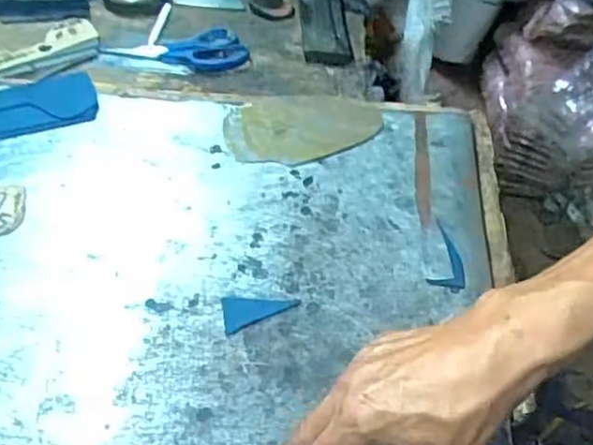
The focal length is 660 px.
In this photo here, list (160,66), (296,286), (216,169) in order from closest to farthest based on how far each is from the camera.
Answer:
(296,286) → (216,169) → (160,66)

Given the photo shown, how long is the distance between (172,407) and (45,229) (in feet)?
0.626

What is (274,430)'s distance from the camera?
1.402 ft

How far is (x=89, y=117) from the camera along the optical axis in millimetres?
615

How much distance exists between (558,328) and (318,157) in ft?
1.023

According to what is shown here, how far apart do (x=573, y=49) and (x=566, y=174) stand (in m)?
0.426

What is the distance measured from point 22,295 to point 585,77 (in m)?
1.598

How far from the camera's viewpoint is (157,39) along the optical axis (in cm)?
74.9

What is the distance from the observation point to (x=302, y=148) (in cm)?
60.0

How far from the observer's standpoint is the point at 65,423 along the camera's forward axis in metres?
0.422

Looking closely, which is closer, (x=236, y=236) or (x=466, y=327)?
(x=466, y=327)

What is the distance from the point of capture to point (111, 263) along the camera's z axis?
0.509 meters

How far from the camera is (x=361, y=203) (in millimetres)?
558

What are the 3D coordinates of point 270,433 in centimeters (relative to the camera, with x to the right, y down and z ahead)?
(-1.7, 13.4, 42.6)

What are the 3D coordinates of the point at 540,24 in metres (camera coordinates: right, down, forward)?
(0.715, -0.580, 1.923)

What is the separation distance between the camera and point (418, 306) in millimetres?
491

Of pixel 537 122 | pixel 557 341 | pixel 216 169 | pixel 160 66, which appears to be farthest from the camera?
pixel 537 122

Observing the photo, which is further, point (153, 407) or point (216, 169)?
point (216, 169)

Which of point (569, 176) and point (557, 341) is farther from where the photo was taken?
point (569, 176)

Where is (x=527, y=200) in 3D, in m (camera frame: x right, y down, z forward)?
(0.643, -0.063, 1.830)

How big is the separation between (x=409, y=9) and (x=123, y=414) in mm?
933

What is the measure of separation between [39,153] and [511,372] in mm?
442

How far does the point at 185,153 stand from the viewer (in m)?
0.589
